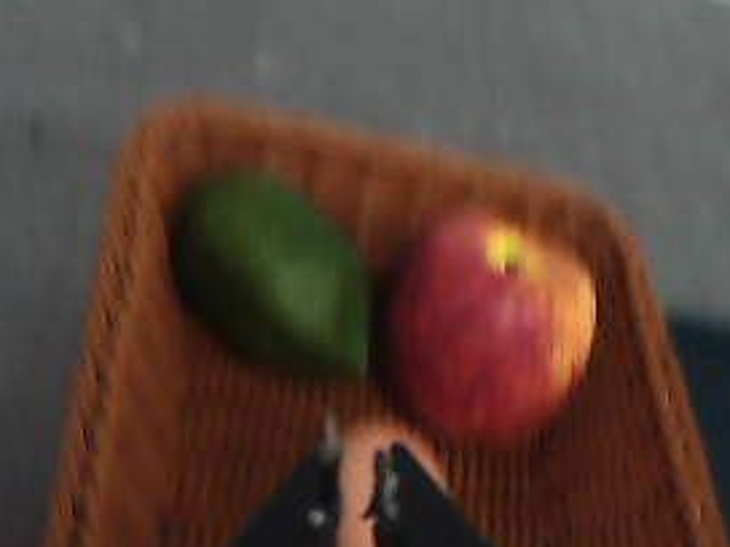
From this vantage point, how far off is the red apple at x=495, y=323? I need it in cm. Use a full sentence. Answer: The range from the camera to the red apple at x=495, y=323 is 38.8 cm.
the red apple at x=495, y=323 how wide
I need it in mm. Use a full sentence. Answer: The real-world width of the red apple at x=495, y=323 is close to 68 mm.
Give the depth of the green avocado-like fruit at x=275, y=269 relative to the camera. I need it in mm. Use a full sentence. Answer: Measured from the camera, the green avocado-like fruit at x=275, y=269 is 399 mm away.
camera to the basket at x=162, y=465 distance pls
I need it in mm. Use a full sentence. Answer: The camera is separated from the basket at x=162, y=465 by 379 mm.
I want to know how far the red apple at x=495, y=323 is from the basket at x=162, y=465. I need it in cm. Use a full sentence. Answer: Measured in 3D, the distance from the red apple at x=495, y=323 to the basket at x=162, y=465 is 11.3 cm.
